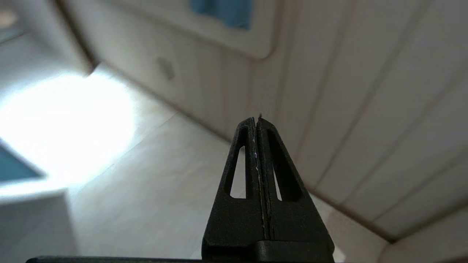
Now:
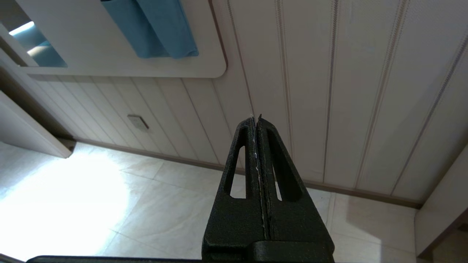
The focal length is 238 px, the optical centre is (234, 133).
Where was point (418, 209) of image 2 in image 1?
[390, 243]
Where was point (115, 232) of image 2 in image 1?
[113, 161]
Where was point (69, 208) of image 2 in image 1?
[77, 124]
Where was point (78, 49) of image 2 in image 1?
out of view
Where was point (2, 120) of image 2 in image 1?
[36, 17]
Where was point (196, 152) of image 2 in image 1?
[209, 116]
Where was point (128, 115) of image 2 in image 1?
[158, 58]
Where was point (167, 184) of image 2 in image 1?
[172, 135]
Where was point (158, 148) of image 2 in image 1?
[175, 100]
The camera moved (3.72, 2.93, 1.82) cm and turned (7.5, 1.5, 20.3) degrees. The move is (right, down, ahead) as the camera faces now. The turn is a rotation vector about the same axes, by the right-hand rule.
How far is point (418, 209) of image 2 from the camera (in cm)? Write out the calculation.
Match in image 1: (390, 243)
Lens distortion: small
Without the rotation = (390, 243) rotated by (-7.5, -1.5, -20.3) degrees = (424, 216)
Parallax in y = 216 − 209 = 7 px, too small to triangulate
Depth ≈ 83.7 cm
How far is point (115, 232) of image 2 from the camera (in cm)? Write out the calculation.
Match in image 1: (113, 161)
Lens distortion: small
Without the rotation = (113, 161) rotated by (-7.5, -1.5, -20.3) degrees = (124, 237)
Parallax in x = 124 − 115 = 9 px, too small to triangulate
Depth ≈ 113.3 cm
